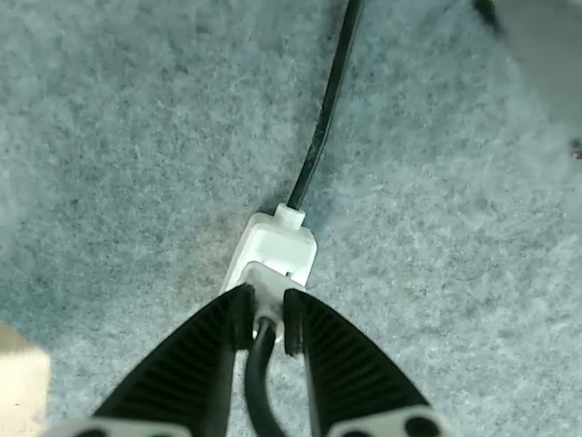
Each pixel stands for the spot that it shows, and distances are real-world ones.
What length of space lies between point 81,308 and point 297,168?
0.107m

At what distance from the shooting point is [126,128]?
0.150 meters

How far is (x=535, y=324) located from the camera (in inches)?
8.29

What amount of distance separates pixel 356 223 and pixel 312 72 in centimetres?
6.4

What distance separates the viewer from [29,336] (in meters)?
0.173

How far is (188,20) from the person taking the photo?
0.463 feet

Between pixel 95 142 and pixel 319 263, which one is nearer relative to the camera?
pixel 95 142

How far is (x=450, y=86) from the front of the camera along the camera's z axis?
0.162 meters

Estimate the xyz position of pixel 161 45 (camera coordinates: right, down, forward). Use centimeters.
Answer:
(-4.9, -6.0, 14.3)

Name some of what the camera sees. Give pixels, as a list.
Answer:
- plug (265,277)

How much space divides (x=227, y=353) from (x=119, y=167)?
3.60 inches

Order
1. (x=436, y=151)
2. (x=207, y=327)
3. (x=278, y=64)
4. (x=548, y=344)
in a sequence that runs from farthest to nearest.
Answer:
1. (x=548, y=344)
2. (x=436, y=151)
3. (x=278, y=64)
4. (x=207, y=327)

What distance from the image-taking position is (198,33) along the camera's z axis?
14.3cm

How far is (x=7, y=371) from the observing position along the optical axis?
0.583 ft

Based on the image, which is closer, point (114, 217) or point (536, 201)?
point (114, 217)

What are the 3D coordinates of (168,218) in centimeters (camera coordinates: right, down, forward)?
(-5.3, 0.0, 16.4)

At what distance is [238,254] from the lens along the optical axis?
164 millimetres

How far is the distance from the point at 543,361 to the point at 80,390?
0.763ft
